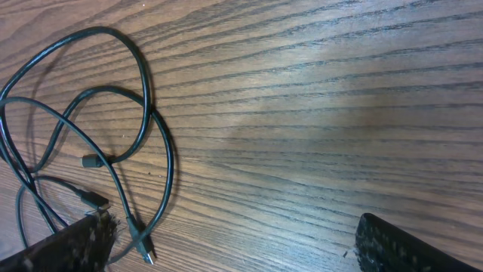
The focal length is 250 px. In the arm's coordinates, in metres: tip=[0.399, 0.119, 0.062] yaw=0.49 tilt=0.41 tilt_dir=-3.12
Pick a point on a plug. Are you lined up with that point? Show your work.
Plug: at (145, 248)
Where the gripper would land: (279, 165)
Error right in the picture ≈ -0.117 m
Error up in the picture ≈ -0.095 m
Picture right, in the arm's axes = (cos(yaw), sin(yaw)) = (cos(0.49), sin(0.49)) = (0.882, 0.471)
Picture up, in the arm's axes = (-sin(yaw), cos(yaw)) = (-0.471, 0.882)
Move = error right · picture right + error up · picture up = -0.117 · (0.882, 0.471) + (-0.095) · (-0.471, 0.882) = (-0.058, -0.139) m
Target = tip + move = (0.399, 0.119) + (-0.058, -0.139) = (0.341, -0.020) m
Length of the move = √((-0.058)² + (-0.139)²) = 0.151 m
Lined up (within 0.02 m)? 0.151 ≥ 0.02, so no
